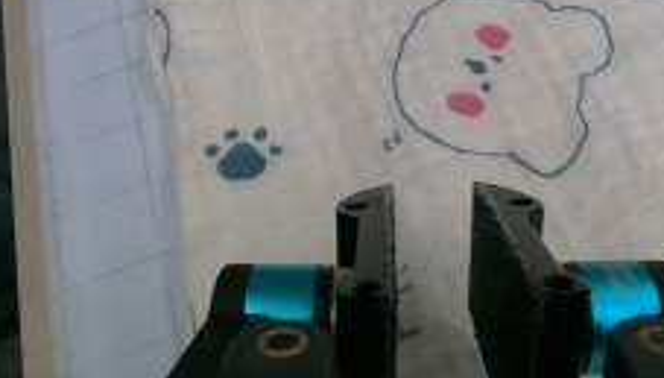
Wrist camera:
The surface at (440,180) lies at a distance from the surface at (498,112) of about 2.1 centimeters.
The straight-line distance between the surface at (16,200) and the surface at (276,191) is 6.3 centimeters.
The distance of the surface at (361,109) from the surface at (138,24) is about 7.1 centimeters.
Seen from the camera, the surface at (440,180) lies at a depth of 13.3 centimeters.
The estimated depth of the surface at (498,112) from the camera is 13.9 centimeters.
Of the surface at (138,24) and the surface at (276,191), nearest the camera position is the surface at (276,191).
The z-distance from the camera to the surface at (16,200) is 15.2 centimeters.
